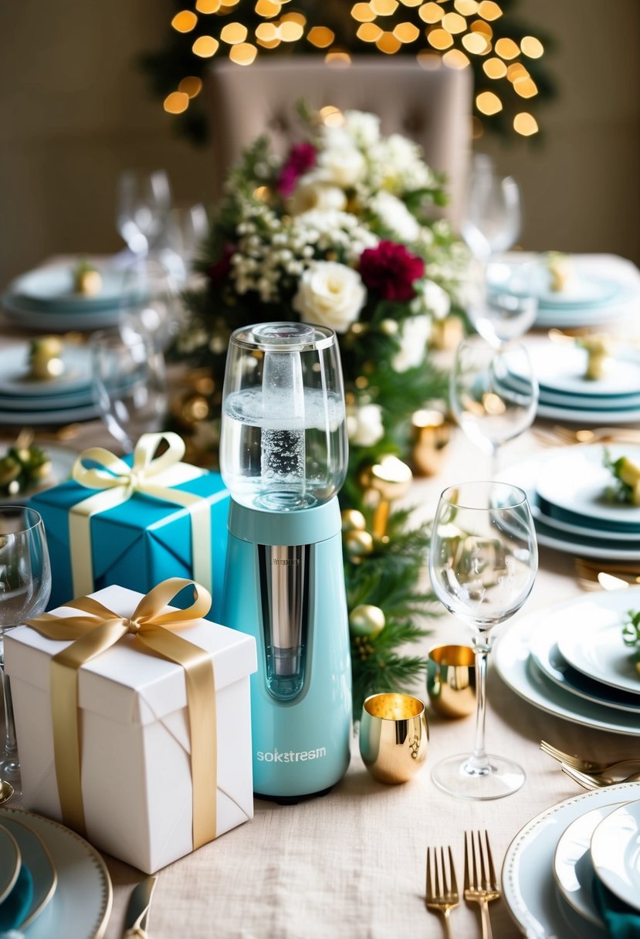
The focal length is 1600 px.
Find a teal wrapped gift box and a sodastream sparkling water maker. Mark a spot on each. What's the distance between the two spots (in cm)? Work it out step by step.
Teal wrapped gift box: at (136, 539), depth ≈ 120.4 cm
Sodastream sparkling water maker: at (287, 548), depth ≈ 111.6 cm
Difference across the image ≈ 11.5 cm
Depth difference = 120.4 - 111.6 = 8.8 cm
Total distance = √(difference across the image² + depth difference²) = √(11.5² + 8.8²) = 14.5 cm
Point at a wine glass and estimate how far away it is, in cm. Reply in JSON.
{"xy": [482, 603], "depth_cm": 111.6}
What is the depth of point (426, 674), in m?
1.247
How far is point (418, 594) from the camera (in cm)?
136.1
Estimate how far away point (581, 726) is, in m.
1.195
